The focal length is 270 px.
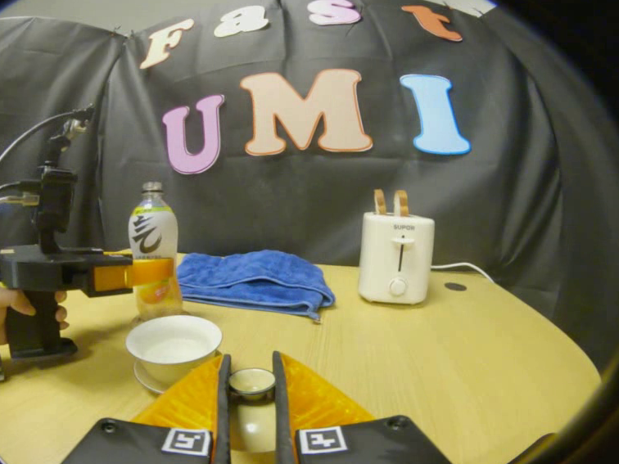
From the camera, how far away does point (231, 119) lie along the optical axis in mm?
773

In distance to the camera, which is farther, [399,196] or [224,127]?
[224,127]

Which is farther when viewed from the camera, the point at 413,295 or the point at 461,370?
the point at 413,295

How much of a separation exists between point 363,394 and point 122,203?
1164 millimetres

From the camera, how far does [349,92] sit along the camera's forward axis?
26.63 inches

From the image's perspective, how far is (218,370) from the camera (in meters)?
0.11

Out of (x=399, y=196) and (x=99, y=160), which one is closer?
(x=399, y=196)

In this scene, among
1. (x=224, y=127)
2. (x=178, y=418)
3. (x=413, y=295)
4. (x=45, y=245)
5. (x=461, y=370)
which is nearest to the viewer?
(x=178, y=418)

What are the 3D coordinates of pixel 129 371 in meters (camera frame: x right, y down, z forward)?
(-0.185, 0.171, 0.192)

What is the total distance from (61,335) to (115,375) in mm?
154

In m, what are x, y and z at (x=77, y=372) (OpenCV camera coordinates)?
(-0.243, 0.174, 0.158)

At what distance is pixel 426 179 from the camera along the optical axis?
65.3 centimetres

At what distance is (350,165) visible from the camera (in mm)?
711

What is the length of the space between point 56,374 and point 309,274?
1.520 feet

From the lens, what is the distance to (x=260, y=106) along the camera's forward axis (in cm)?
74.5

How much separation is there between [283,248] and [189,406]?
71.9 cm

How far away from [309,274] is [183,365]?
1.176 ft

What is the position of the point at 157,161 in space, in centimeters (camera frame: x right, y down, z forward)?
(-56.8, -32.6, 85.7)

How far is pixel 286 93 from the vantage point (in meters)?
0.72

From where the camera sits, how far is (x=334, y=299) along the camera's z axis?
1.402 feet

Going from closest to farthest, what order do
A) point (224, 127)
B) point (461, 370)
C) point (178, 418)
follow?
1. point (178, 418)
2. point (461, 370)
3. point (224, 127)

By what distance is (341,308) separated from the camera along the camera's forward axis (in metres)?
0.43

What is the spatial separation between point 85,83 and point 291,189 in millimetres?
1239
